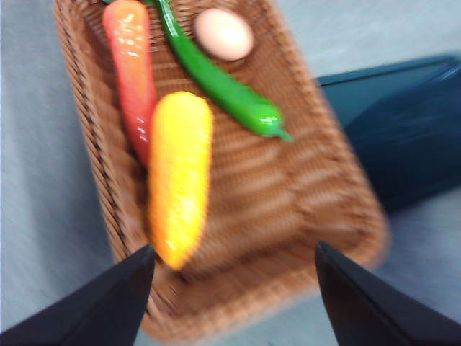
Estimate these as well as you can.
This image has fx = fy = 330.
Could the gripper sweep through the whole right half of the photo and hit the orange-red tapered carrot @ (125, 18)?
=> no
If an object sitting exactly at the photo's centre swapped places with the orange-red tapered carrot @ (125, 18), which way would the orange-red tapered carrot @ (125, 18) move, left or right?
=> right
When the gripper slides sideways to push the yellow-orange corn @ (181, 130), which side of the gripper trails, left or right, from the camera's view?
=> right
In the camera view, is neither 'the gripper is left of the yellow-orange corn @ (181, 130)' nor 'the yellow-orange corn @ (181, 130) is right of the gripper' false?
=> no
